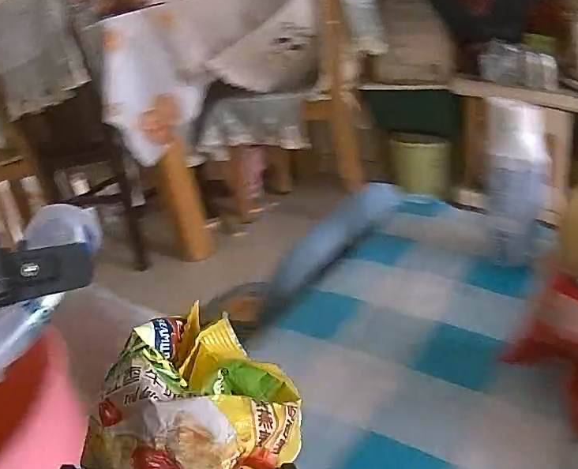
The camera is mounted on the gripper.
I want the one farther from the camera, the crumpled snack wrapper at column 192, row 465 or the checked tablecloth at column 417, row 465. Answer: the checked tablecloth
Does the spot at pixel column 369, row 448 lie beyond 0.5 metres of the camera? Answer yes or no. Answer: no
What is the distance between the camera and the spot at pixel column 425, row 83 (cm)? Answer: 142.5 centimetres
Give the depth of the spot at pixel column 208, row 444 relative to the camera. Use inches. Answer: 3.6 inches
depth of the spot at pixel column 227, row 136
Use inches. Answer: 59.4 inches
